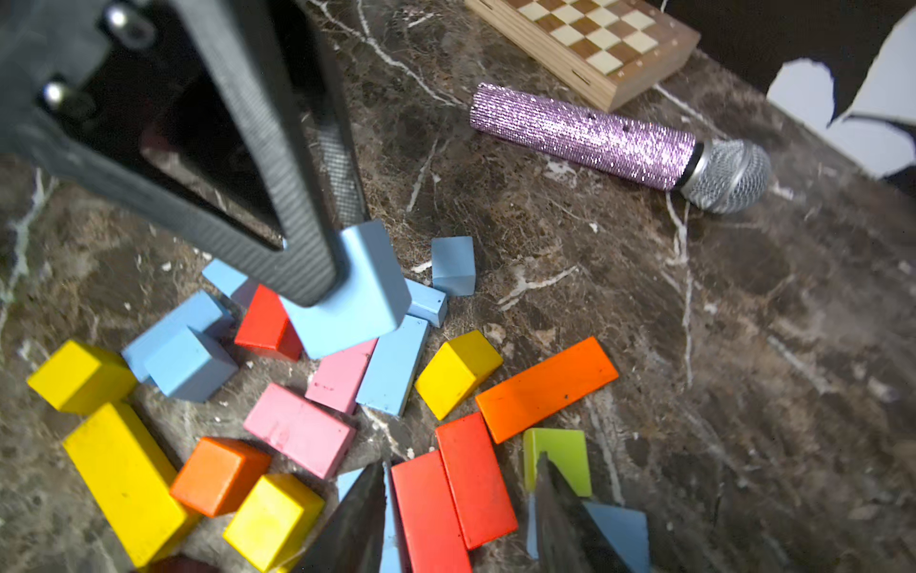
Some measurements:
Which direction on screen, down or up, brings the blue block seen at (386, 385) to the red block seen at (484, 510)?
Down

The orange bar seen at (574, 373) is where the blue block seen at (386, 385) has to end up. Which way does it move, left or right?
Right

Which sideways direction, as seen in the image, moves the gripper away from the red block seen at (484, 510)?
Left

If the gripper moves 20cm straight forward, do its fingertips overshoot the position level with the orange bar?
Yep

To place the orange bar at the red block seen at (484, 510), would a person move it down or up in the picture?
Down

